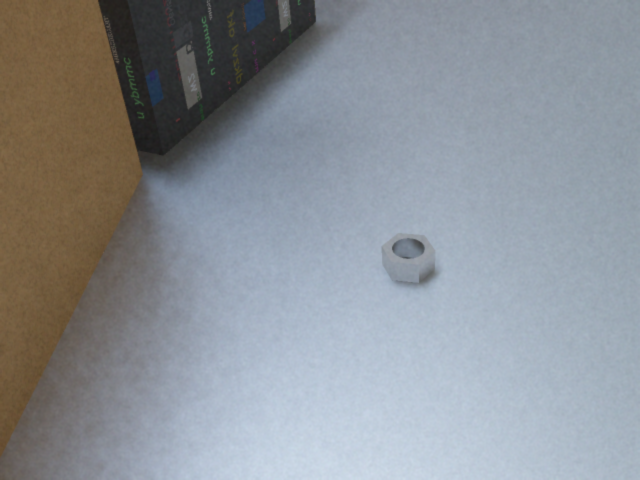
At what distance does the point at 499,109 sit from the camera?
0.878ft

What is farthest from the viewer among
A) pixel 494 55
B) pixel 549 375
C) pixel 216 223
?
pixel 494 55

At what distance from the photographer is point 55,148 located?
185 mm

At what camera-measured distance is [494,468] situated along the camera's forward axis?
0.15 meters

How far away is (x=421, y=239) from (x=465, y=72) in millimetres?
121

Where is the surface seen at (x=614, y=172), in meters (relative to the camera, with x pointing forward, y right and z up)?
(0.231, 0.094, 0.022)

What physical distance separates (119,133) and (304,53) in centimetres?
11.8

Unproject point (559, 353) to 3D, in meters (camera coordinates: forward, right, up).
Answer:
(0.173, 0.058, -0.027)

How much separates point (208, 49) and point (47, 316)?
0.13 meters

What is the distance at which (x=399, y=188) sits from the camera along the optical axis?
9.12 inches

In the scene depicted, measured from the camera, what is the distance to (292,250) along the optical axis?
0.21 m

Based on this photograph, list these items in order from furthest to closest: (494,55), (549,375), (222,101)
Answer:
1. (494,55)
2. (222,101)
3. (549,375)

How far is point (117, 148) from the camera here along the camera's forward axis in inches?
8.90

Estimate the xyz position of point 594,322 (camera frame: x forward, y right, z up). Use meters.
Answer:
(0.180, 0.069, -0.021)

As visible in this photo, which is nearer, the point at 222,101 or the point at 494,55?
the point at 222,101

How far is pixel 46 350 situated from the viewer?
18.0 cm

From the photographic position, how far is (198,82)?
266 millimetres

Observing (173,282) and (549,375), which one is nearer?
(549,375)

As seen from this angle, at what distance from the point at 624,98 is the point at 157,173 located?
0.17 meters

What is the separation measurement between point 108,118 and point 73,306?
0.06 m

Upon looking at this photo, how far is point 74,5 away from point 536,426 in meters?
0.16

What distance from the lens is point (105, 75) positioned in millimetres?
217

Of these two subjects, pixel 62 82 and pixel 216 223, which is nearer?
pixel 62 82
